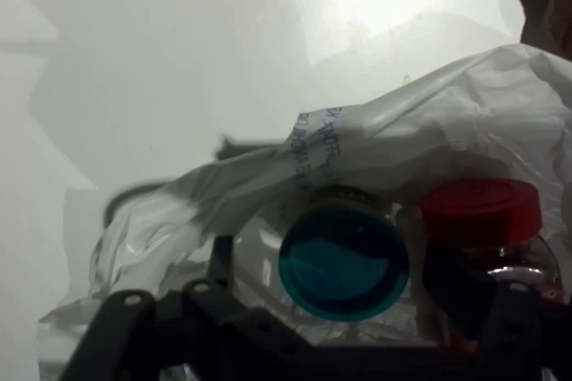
**Question:** Determine the physical width of the teal cup located at x=343, y=267. (Unit: centimeters) No need to be exact. Write numbers in words.
**Answer:** five centimetres

**Question:** Depth to the red lid located at x=481, y=212, please. (Unit: centimeters) No need to be exact. Write numbers in words.
**Answer:** fifteen centimetres

**Question:** What's the camera's distance to the teal cup located at x=343, y=267 (centimeters)? No need to be exact. Write numbers in words.
**Answer:** sixteen centimetres

